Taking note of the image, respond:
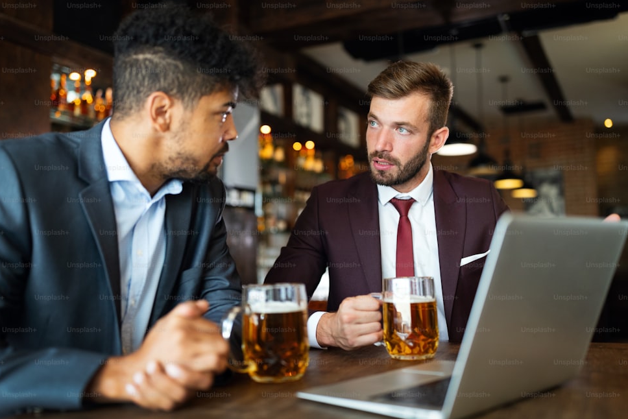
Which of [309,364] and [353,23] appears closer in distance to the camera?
[309,364]

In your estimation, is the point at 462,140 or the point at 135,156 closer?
the point at 135,156

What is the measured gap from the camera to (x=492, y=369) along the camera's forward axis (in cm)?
78

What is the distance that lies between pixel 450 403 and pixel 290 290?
0.36 meters

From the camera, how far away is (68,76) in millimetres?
3820

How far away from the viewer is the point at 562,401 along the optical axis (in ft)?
2.94

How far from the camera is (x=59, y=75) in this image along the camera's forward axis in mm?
3800

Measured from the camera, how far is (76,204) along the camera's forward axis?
113 centimetres

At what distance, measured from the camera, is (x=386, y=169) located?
194cm

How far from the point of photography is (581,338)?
101cm

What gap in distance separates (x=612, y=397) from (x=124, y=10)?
13.7 feet

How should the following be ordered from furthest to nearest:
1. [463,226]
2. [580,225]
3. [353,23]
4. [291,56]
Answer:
1. [291,56]
2. [353,23]
3. [463,226]
4. [580,225]

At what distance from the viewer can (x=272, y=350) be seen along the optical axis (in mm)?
994

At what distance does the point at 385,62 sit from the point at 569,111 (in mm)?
3735

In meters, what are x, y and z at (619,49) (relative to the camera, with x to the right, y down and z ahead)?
(3.28, -1.71, 6.23)

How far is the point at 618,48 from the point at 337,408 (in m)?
6.55

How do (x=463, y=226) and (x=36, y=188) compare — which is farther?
(x=463, y=226)

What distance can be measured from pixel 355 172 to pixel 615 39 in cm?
339

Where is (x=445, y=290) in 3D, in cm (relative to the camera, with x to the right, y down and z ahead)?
(41, 25, 183)

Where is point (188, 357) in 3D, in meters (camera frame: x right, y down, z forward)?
(-0.18, 0.21, 0.83)

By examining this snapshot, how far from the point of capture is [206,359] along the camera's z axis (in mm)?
840

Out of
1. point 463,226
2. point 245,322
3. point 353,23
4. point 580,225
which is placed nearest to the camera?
point 580,225

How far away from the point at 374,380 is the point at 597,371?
45 centimetres
